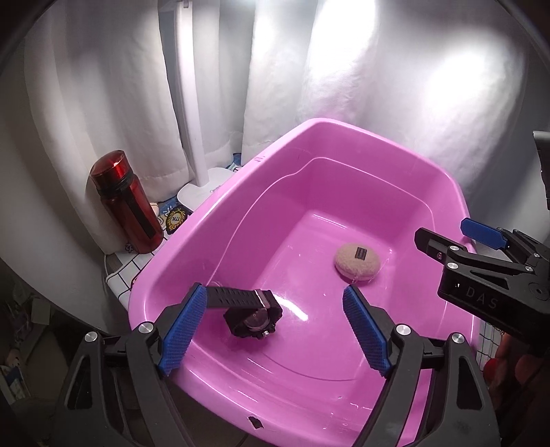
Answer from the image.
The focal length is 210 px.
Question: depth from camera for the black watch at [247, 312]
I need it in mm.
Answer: 191 millimetres.

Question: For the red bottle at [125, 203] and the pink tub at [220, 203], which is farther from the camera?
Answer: The red bottle.

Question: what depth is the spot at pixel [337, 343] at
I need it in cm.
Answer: 26 centimetres.

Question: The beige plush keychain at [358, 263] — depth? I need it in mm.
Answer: 299 millimetres.

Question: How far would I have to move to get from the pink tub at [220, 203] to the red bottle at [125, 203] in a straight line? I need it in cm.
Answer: 19 centimetres.

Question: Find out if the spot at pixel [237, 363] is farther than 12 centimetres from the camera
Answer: Yes.

